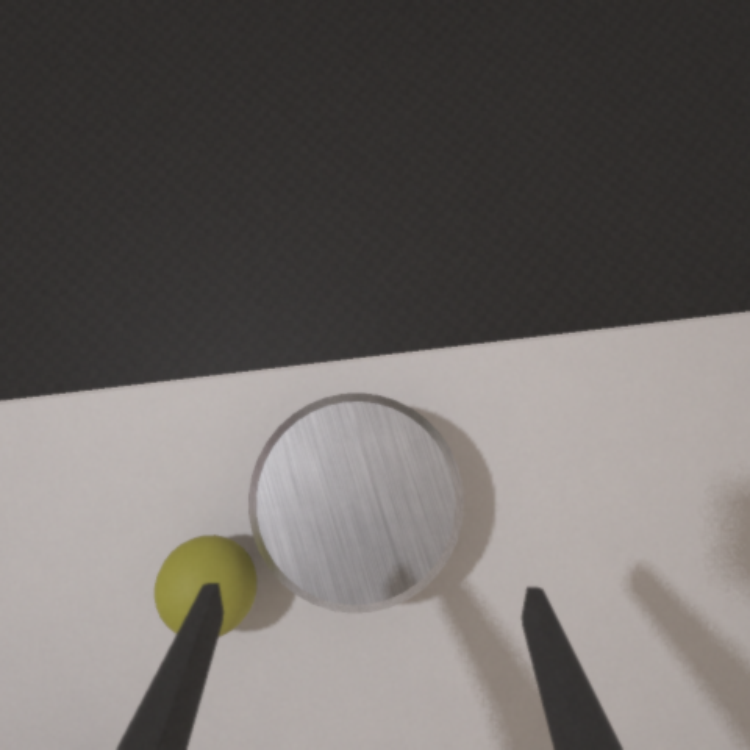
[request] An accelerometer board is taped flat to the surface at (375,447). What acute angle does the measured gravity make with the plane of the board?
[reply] about 90°
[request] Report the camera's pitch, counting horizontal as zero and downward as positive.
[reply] about 81°
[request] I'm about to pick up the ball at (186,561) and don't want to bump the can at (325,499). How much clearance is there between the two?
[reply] about 7 millimetres
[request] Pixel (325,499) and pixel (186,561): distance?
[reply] about 57 millimetres
